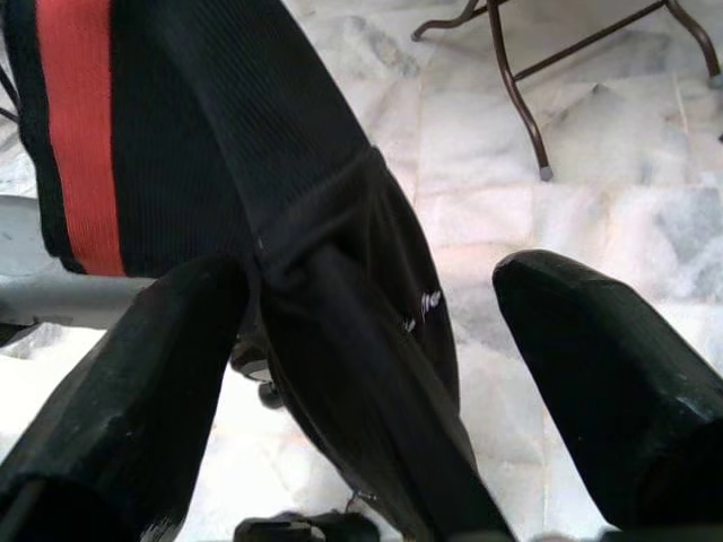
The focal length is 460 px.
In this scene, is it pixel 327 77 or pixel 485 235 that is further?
pixel 485 235

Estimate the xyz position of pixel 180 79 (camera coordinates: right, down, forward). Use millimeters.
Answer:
(-37, -37, 91)

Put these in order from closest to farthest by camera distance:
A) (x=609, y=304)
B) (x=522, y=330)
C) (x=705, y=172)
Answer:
(x=609, y=304) < (x=522, y=330) < (x=705, y=172)

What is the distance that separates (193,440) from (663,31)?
1371mm

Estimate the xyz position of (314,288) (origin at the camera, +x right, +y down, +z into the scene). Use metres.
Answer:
(-0.009, 0.004, 0.085)

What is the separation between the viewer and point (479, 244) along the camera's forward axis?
0.929 meters

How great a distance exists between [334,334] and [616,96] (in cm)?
116.4

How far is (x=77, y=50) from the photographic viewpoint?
0.290ft

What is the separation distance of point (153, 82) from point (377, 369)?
2.87 inches

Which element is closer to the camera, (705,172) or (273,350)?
(273,350)

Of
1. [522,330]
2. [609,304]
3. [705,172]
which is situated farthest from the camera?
[705,172]

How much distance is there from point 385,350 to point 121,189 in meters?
0.071

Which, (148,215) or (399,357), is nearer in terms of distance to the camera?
(399,357)

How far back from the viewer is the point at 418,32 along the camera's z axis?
1.274 metres

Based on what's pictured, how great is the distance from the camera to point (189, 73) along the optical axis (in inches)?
3.44

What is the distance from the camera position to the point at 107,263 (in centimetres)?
11.2

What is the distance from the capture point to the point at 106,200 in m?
0.102

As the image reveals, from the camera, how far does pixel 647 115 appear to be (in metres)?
0.974

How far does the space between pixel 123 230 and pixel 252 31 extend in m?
0.055

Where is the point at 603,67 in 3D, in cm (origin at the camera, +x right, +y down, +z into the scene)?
(56.3, -46.4, 106.6)

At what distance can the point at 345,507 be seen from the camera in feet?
2.486

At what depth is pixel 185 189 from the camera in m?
0.102

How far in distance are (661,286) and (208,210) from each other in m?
0.905
